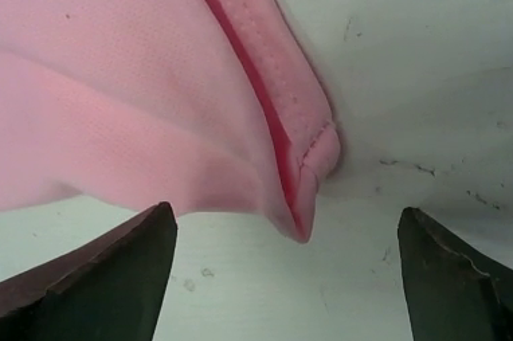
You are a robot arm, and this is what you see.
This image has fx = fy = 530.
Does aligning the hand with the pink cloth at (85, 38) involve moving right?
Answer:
nope
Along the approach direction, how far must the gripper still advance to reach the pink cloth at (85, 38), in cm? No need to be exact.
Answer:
5
